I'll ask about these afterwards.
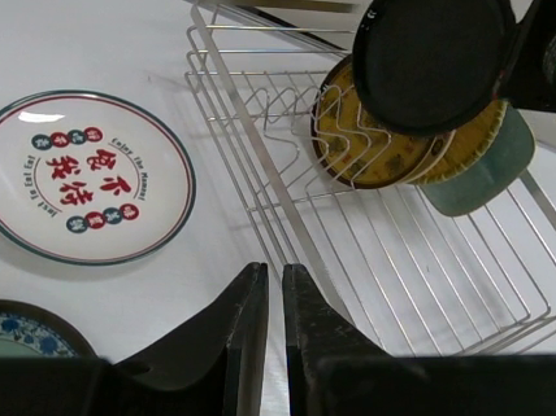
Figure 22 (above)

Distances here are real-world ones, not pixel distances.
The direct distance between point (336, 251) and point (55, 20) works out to 37.0 cm.
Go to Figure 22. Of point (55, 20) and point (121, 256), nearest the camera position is point (121, 256).
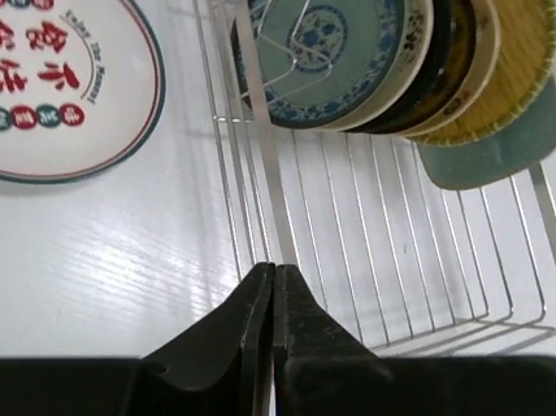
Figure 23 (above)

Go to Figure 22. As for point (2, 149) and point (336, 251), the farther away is point (336, 251).
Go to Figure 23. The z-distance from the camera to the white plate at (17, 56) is 33.0 cm.
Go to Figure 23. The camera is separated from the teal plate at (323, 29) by 39.0 cm.
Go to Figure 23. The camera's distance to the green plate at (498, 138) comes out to 44.9 cm.
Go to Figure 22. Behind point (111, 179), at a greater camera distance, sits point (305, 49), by 22.9 cm.
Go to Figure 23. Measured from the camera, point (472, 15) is 39.3 cm away.
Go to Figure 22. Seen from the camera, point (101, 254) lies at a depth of 40.5 cm.
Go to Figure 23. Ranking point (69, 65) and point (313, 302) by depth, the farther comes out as point (69, 65).
